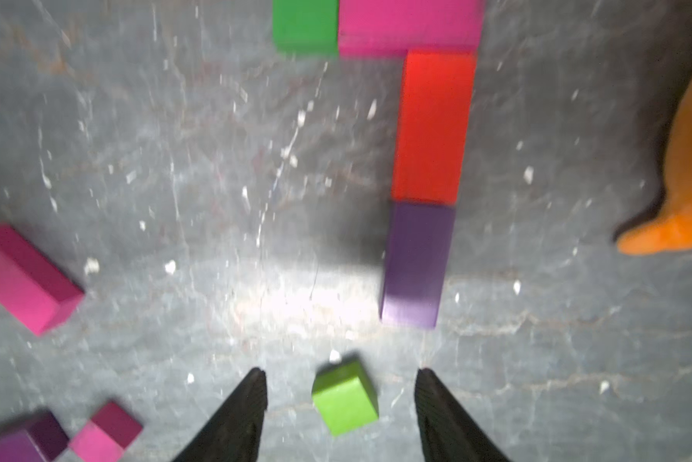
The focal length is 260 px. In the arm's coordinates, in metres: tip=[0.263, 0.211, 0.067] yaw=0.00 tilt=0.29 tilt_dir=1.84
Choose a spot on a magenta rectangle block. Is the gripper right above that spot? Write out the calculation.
Magenta rectangle block: at (409, 28)
Going straight down, the gripper lands at: (356, 304)
Gap right in the image ≈ 0.022 m
Gap up in the image ≈ 0.128 m
Image right, in the arm's axes = (cos(yaw), sin(yaw)) = (cos(0.00), sin(0.00)) = (1.000, 0.000)
Image up, in the arm's axes = (-sin(yaw), cos(yaw)) = (0.000, 1.000)
Move = gap right × image right + gap up × image up = 0.022 × (1.000, 0.000) + 0.128 × (0.000, 1.000) = (0.022, 0.128) m
Goal = tip + move = (0.263, 0.211) + (0.022, 0.128) = (0.285, 0.339) m
Distance to move = √(0.022² + 0.128²) = 0.130 m
Lined up (within 0.02 m)? 0.130 ≥ 0.02, so no
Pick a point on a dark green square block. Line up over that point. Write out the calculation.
Dark green square block: at (307, 24)
Going straight down, the gripper lands at: (356, 304)
Gap right in the image ≈ -0.022 m
Gap up in the image ≈ 0.130 m
Image right, in the arm's axes = (cos(yaw), sin(yaw)) = (cos(0.00), sin(0.00)) = (1.000, 0.000)
Image up, in the arm's axes = (-sin(yaw), cos(yaw)) = (0.000, 1.000)
Move = gap right × image right + gap up × image up = -0.022 × (1.000, 0.000) + 0.130 × (0.000, 1.000) = (-0.022, 0.130) m
Goal = tip + move = (0.263, 0.211) + (-0.022, 0.130) = (0.241, 0.341) m
Distance to move = √((-0.022)² + 0.130²) = 0.132 m
Already lined up (within 0.02 m)? 0.132 ≥ 0.02, so no
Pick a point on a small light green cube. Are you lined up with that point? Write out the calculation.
Small light green cube: at (344, 396)
Going straight down, the gripper lands at: (356, 304)
Gap right in the image ≈ -0.006 m
Gap up in the image ≈ -0.048 m
Image right, in the arm's axes = (cos(yaw), sin(yaw)) = (cos(0.00), sin(0.00)) = (1.000, 0.000)
Image up, in the arm's axes = (-sin(yaw), cos(yaw)) = (0.000, 1.000)
Move = gap right × image right + gap up × image up = -0.006 × (1.000, 0.000) + (-0.048) × (0.000, 1.000) = (-0.006, -0.048) m
Goal = tip + move = (0.263, 0.211) + (-0.006, -0.048) = (0.257, 0.163) m
Distance to move = √((-0.006)² + (-0.048)²) = 0.048 m
Lined up (within 0.02 m)? 0.048 ≥ 0.02, so no
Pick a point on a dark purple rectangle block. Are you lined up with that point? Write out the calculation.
Dark purple rectangle block: at (414, 264)
Going straight down, the gripper lands at: (356, 304)
Gap right in the image ≈ 0.030 m
Gap up in the image ≈ 0.029 m
Image right, in the arm's axes = (cos(yaw), sin(yaw)) = (cos(0.00), sin(0.00)) = (1.000, 0.000)
Image up, in the arm's axes = (-sin(yaw), cos(yaw)) = (0.000, 1.000)
Move = gap right × image right + gap up × image up = 0.030 × (1.000, 0.000) + 0.029 × (0.000, 1.000) = (0.030, 0.029) m
Goal = tip + move = (0.263, 0.211) + (0.030, 0.029) = (0.293, 0.240) m
Distance to move = √(0.030² + 0.029²) = 0.042 m
Lined up (within 0.02 m)? 0.042 ≥ 0.02, so no
